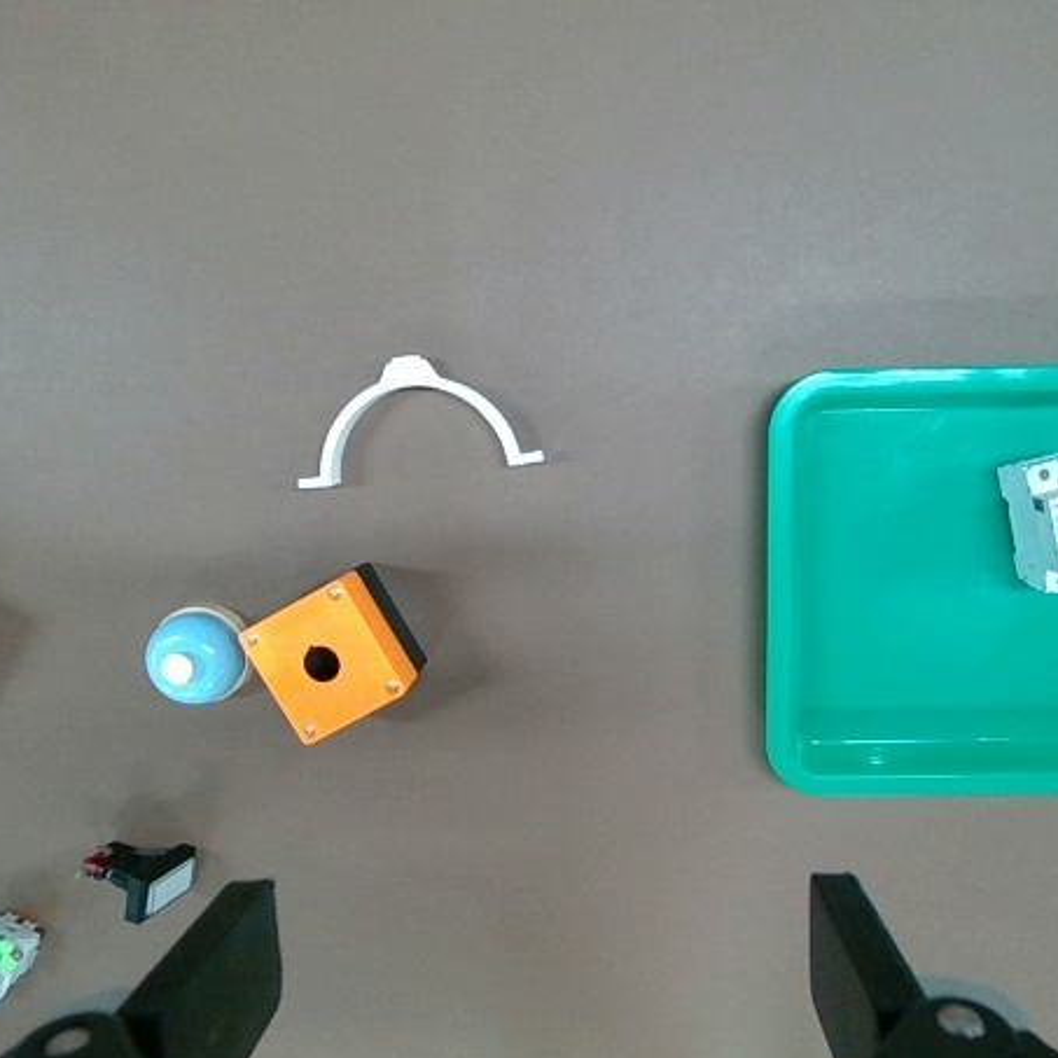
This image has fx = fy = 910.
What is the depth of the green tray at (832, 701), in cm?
56.0
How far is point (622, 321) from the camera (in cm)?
54.8
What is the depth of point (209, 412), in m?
0.56
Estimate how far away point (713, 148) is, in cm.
52.8
